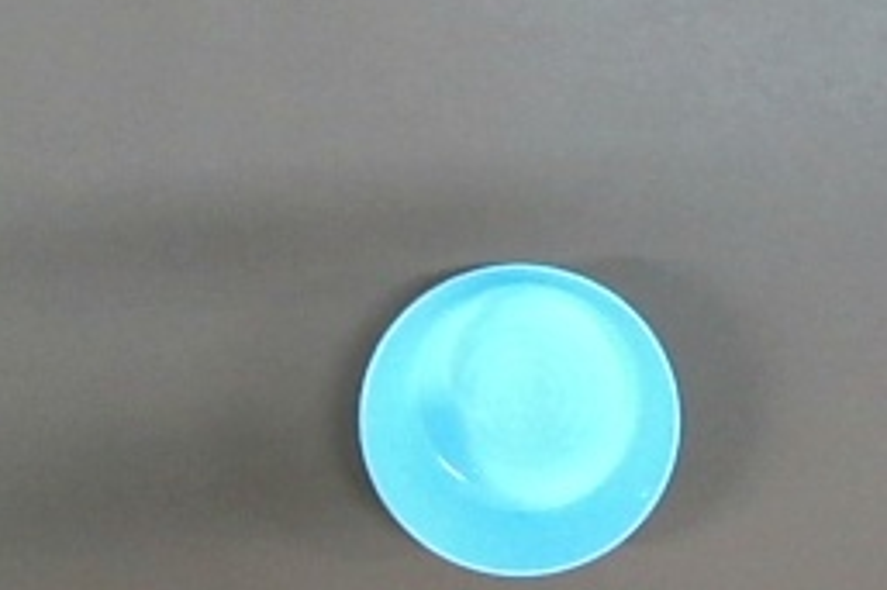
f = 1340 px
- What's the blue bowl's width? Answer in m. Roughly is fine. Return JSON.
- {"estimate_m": 0.12}
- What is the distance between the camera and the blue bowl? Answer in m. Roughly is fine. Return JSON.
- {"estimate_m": 0.54}
